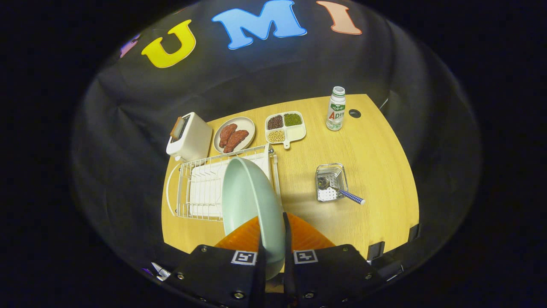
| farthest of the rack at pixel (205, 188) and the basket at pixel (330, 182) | The rack |
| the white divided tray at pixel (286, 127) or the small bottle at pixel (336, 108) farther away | The white divided tray |
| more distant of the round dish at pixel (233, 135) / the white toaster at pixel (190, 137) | The round dish |
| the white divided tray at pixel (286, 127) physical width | 15.9cm |
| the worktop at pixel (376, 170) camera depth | 38.6cm |
